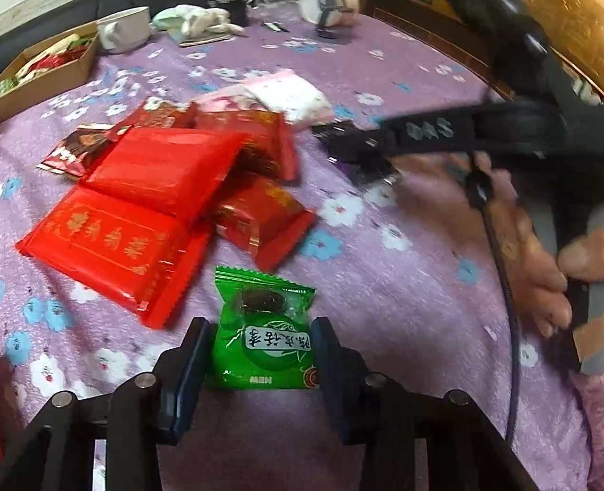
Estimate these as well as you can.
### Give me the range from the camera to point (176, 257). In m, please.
0.128m

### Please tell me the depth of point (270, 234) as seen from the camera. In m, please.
0.136m

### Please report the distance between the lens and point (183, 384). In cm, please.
6.8cm

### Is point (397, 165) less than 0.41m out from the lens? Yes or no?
yes

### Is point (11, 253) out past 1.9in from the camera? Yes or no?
yes

